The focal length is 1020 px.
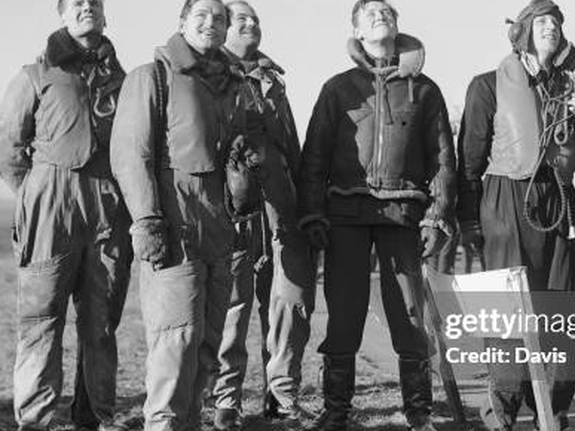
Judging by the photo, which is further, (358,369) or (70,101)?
(358,369)

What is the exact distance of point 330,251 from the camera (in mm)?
5065

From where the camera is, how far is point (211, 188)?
15.0ft

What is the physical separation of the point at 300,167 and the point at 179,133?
84cm

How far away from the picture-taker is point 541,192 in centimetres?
488

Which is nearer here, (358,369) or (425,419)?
(425,419)

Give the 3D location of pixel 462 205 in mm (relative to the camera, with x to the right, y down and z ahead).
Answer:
(876, -48, 5076)

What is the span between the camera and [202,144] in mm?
4543

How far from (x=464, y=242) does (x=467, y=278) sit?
354 millimetres

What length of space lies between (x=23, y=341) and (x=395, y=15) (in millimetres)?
2437

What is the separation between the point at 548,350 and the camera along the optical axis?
4907 millimetres

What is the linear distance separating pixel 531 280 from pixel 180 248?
1.70 metres

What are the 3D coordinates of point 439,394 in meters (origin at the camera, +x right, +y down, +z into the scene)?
(0.97, 1.14, 6.47)

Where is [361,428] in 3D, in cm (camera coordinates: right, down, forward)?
(39, 112, 534)

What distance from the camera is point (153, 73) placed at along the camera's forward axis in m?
4.58

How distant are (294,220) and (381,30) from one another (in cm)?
105

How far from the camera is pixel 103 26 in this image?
17.0 ft

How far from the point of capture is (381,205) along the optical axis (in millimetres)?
4975

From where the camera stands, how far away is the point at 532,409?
16.9ft

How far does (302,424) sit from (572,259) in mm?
1681
